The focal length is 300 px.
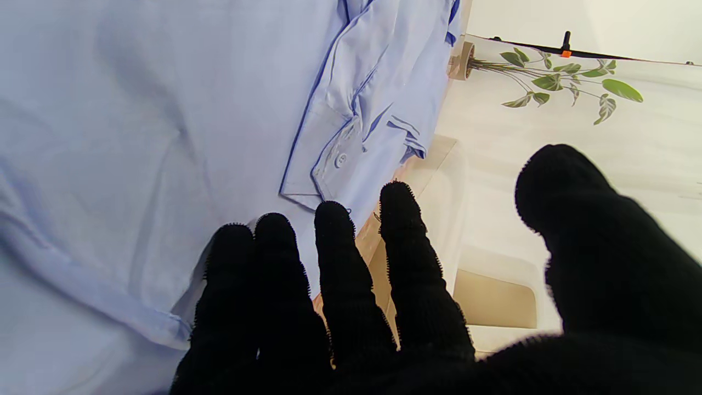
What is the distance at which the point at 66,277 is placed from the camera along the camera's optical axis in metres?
0.087

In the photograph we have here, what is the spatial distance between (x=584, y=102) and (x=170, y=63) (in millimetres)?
921

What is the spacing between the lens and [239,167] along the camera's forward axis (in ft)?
0.485

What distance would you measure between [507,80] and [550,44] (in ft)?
1.033

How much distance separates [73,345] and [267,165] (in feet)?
0.353

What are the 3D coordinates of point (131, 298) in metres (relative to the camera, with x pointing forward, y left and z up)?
(0.109, 0.082, -0.037)

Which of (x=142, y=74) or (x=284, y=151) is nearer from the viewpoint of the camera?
(x=142, y=74)

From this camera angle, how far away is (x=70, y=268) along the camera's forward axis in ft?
0.286

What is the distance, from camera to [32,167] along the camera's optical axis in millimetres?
73

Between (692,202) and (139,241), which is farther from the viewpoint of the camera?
(692,202)

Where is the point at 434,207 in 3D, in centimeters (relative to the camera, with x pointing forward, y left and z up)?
(57.1, -15.3, -1.9)

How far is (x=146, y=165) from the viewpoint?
3.95 inches

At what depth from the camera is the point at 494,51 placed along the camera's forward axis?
3.209ft

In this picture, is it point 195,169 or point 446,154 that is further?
point 446,154

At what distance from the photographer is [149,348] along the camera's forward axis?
124 mm

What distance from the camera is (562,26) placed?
95.8 cm

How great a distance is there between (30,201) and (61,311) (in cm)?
3.7
